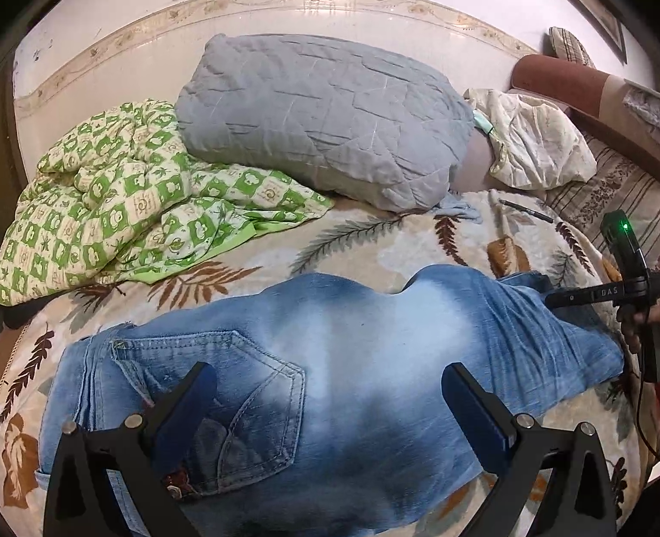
Query: Which has the larger depth value, the point at 541,214 or the point at 367,413? Answer in JSON.
Result: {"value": "point at 541,214"}
Query: Estimate how far from the lens the point at 242,304 is. I need it in inches. Answer in JSON.
Result: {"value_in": 7.9}
Query: How far back from the lens is the point at 494,219, in inches? Answer in JSON.
Result: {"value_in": 17.9}
Query: From the camera's point of view, is the point at 194,173 more than 6 inches away? Answer in JSON.
Result: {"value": true}
Query: If I'm looking through this camera, how far away is the point at 421,301, in inches? Answer in JSON.
Result: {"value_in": 8.0}
Query: What depth does the camera see the point at 169,267 at, in inches? Answer in JSON.
Result: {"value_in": 12.0}
Query: What is the true 3D distance from the point at 194,173 to the point at 169,267, in inches? Answer in JSON.
Result: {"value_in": 7.2}
Query: Tell me how far it is between the point at 494,219 and the point at 421,301. I need it in inches. Answer in JSON.
Result: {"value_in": 15.0}
